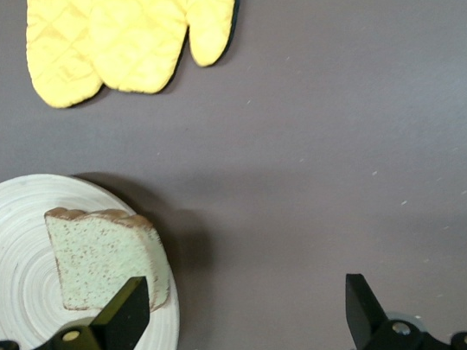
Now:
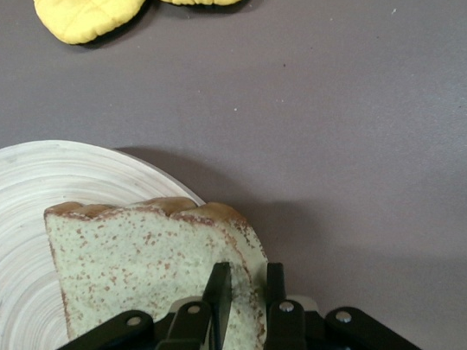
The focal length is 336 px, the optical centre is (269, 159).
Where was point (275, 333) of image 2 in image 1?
on the gripper
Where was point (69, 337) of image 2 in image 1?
[60, 283]
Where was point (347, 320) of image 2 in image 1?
on the gripper
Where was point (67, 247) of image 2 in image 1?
[58, 234]
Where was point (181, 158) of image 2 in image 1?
[126, 181]
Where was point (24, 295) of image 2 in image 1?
[32, 259]
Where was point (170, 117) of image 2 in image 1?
[120, 156]
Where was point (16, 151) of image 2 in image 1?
[26, 179]
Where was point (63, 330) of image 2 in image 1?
[56, 280]
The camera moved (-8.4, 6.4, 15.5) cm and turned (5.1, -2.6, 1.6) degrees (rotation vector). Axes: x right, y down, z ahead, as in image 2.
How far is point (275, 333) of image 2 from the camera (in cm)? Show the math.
In image 1: it moves with the camera, so can't triangulate
Depth ≈ 9.9 cm
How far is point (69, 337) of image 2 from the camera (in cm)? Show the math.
In image 1: (60, 283)
Lens distortion: small
Without the rotation = (60, 283) rotated by (-5.1, 2.6, -1.6) degrees = (77, 320)
Parallax in y = 320 - 337 = -17 px
Pixels from centre = 320 - 159 = 161 px
Depth = (focal length · move down - pixels from centre · move ahead) / parallax = (336 · 6.4 - 161 · 15.5) / (-17) = (2150.4 - 2495.5) / (-17) = -345.1 / (-17) = 20.3 cm
